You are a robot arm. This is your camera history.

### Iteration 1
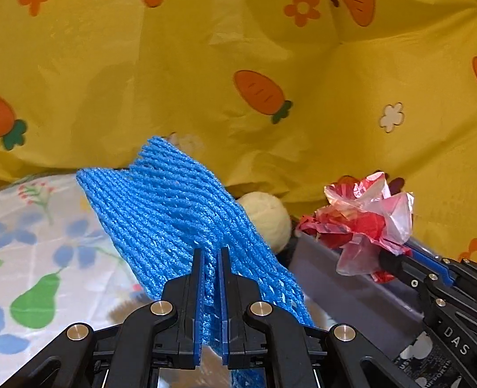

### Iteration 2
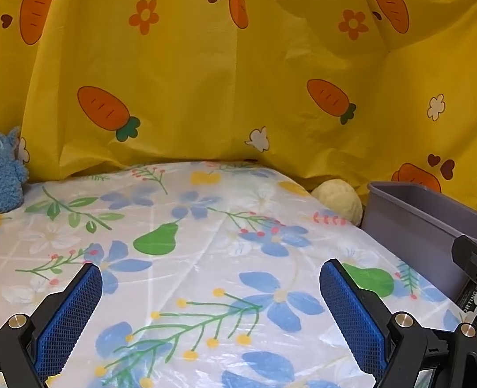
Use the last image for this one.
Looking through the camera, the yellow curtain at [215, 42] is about 450 mm away.
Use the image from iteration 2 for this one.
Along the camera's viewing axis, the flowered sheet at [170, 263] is 317 mm out.
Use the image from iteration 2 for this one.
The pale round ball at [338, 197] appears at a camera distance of 583 mm.
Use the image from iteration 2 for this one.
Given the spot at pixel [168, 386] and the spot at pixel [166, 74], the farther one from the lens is the spot at pixel [166, 74].
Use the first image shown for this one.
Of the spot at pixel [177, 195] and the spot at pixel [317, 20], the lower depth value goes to the spot at pixel [177, 195].
